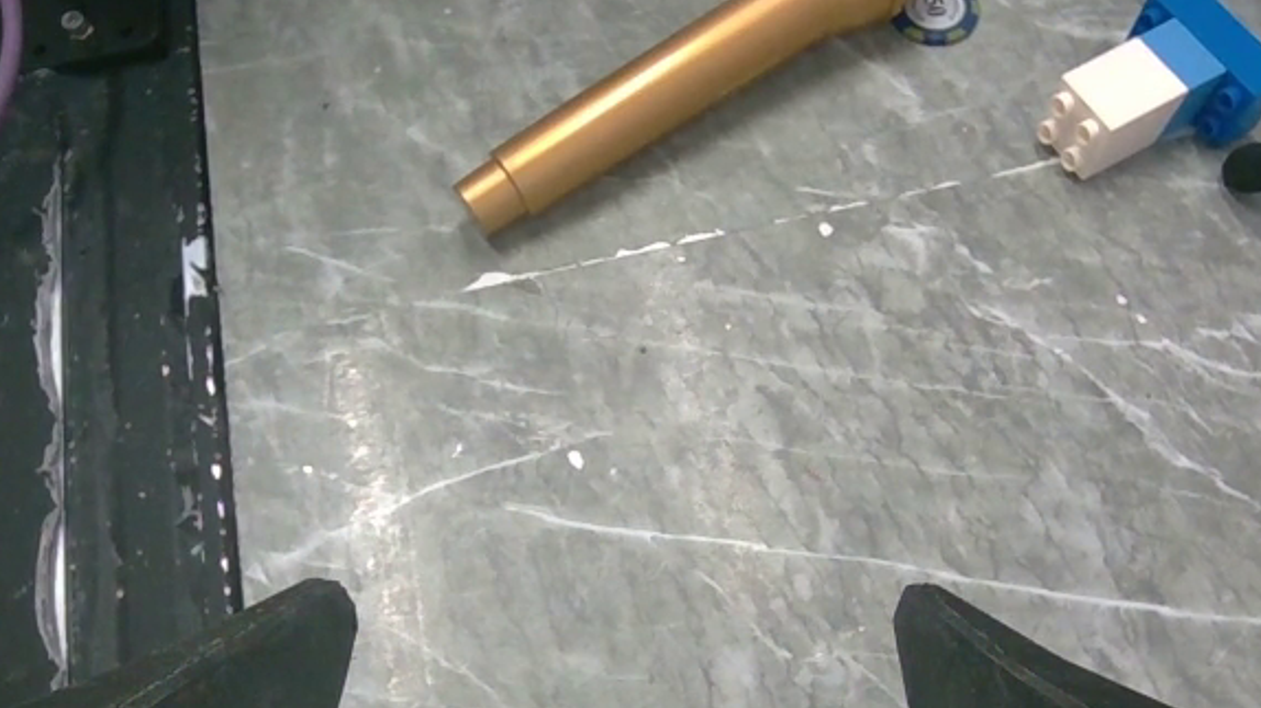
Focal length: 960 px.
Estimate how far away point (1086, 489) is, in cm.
35.7
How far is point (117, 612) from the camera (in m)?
0.356
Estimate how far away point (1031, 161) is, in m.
0.403
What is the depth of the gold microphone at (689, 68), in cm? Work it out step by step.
Physical span ≈ 3.2 cm
Edge pixels: (672, 36), (710, 105)
Span in pixels = √((710 - 672)² + (105 - 36)²) = 79 px
Distance from the camera = focal length × physical span / span in pixels = 960 × 3.2 / 79 = 38.9 cm
